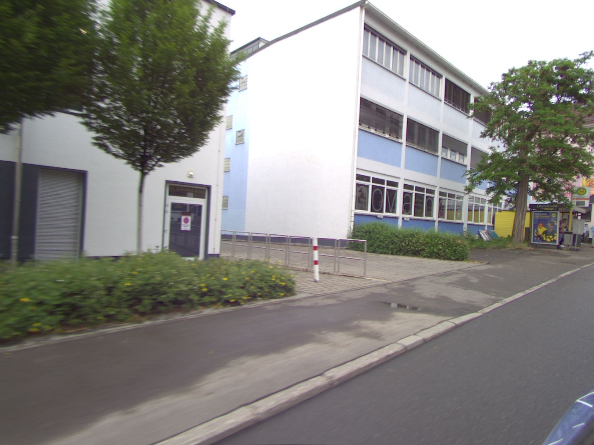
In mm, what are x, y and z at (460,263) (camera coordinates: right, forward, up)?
(5182, 11787, -1251)

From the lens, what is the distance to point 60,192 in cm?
1016

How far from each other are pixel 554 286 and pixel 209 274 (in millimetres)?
7893

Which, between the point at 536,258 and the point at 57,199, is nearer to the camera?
the point at 57,199

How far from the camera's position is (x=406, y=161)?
19.8 metres

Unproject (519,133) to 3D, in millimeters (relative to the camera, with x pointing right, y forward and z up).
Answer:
(10648, 17722, 4110)

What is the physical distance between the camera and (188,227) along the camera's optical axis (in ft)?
41.9

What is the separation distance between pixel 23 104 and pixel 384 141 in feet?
51.1

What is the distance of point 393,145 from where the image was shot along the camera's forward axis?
1882 centimetres

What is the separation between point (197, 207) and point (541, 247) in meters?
17.4

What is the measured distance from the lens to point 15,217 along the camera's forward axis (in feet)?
30.1

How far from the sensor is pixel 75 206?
34.3ft

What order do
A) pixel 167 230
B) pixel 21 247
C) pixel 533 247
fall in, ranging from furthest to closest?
pixel 533 247, pixel 167 230, pixel 21 247

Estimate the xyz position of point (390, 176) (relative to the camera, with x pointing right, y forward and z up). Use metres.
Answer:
(4.78, 18.81, 2.26)

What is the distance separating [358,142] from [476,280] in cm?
940

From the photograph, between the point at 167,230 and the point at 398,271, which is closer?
the point at 398,271

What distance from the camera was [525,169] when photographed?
19.7 metres

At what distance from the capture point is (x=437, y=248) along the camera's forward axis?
13.6 meters

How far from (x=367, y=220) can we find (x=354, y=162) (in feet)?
8.54

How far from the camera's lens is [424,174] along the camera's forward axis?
69.0 feet

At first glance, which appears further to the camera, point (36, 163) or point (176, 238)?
point (176, 238)

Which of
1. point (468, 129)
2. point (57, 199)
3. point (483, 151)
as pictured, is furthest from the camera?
point (483, 151)

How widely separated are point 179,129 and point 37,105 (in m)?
2.98
